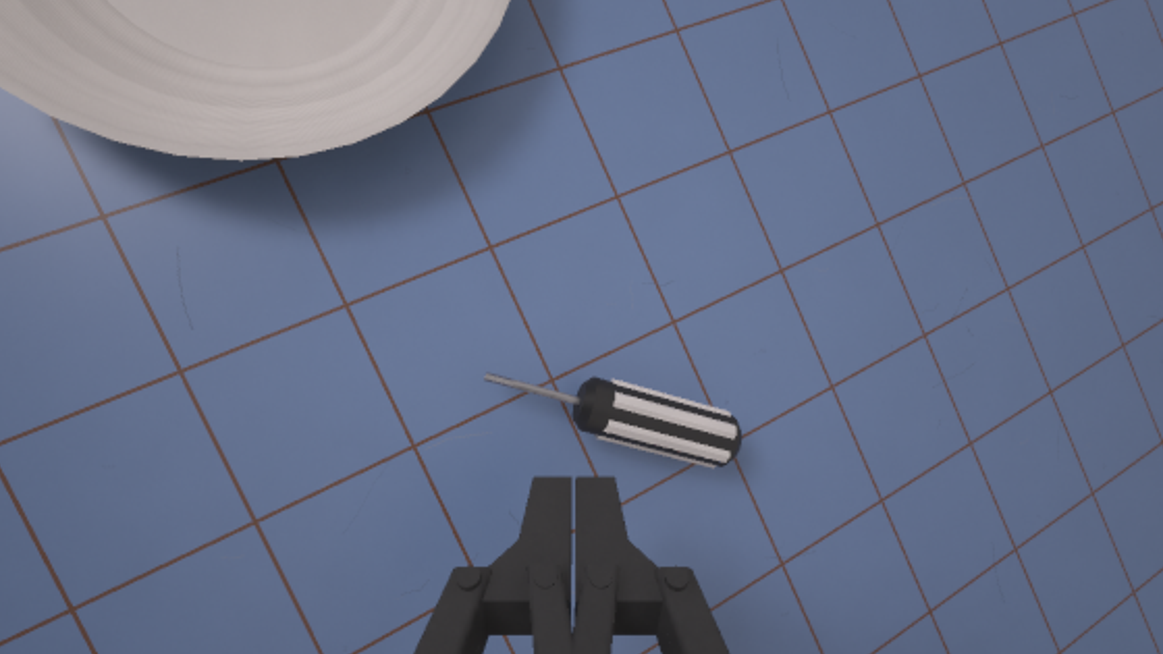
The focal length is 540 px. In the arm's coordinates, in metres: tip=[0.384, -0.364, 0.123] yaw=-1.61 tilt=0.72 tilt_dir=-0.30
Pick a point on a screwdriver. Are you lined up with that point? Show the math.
Screwdriver: at (646, 420)
Going straight down, the gripper lands at: (535, 457)
Offset right in the image ~ 0.036 m
Offset up in the image ~ 0.014 m
Image right, in the arm's axes = (cos(yaw), sin(yaw)) = (cos(-1.61), sin(-1.61)) = (-0.039, -0.999)
Image up, in the arm's axes = (-sin(yaw), cos(yaw)) = (0.999, -0.039)
Move = offset right * image right + offset up * image up = 0.036 * (-0.039, -0.999) + 0.014 * (0.999, -0.039) = (0.013, -0.037) m
New position = tip + move = (0.384, -0.364) + (0.013, -0.037) = (0.397, -0.401) m
Distance to move = sqrt(0.013**2 + (-0.037)**2) = 0.039 m
Lined up (within 0.02 m)? 0.039 >= 0.02, so no
